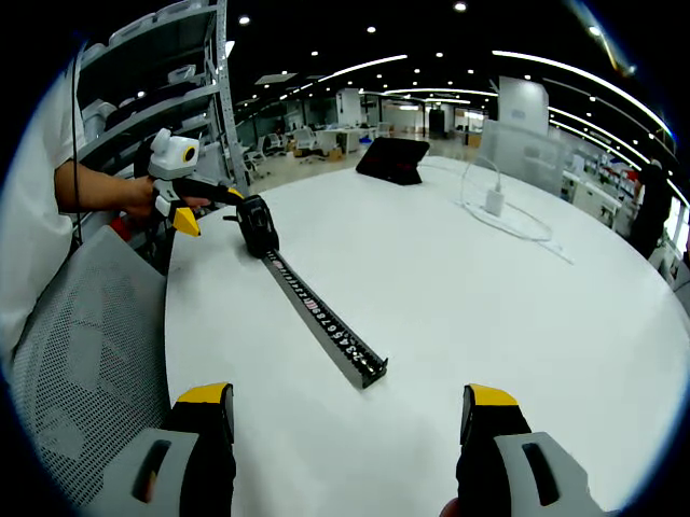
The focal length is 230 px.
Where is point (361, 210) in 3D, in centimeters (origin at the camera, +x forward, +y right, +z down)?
(41.7, 2.5, -11.7)

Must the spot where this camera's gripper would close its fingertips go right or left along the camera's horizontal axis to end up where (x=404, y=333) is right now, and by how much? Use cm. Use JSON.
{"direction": "right", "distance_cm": 4.8}

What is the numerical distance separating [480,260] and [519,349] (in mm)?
144

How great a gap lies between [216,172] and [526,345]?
147.1 cm

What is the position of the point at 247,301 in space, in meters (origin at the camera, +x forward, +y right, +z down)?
(0.250, -0.119, 0.033)

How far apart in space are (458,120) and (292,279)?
6335 mm

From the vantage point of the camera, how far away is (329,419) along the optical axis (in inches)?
5.74

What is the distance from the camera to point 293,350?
0.197 m

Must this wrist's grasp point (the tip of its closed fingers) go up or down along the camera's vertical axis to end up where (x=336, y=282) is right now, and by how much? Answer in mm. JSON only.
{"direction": "up", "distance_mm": 50}

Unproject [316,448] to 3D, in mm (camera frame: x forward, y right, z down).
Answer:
(127, -23, 126)

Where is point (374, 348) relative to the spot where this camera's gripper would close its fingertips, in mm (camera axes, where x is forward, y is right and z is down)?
(68, 19, 5)

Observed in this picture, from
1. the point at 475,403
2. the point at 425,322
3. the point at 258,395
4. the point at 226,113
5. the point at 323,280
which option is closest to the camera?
the point at 475,403

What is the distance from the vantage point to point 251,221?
311 mm

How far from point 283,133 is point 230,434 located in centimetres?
632.0

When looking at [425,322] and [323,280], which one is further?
[323,280]

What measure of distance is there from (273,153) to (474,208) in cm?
563.2

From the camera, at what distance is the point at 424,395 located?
0.154 meters

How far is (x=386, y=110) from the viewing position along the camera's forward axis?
4.835 m

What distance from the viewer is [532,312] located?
19.7 centimetres

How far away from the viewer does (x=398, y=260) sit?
0.288 meters

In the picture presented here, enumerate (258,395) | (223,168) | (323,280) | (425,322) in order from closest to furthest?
(258,395) → (425,322) → (323,280) → (223,168)

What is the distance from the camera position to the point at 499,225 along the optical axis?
34.8cm

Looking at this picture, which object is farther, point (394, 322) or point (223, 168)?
point (223, 168)

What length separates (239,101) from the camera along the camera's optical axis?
4053 millimetres

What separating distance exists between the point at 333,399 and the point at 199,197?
1.149 feet

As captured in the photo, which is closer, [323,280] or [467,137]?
[323,280]

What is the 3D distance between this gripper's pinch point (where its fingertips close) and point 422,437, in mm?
76
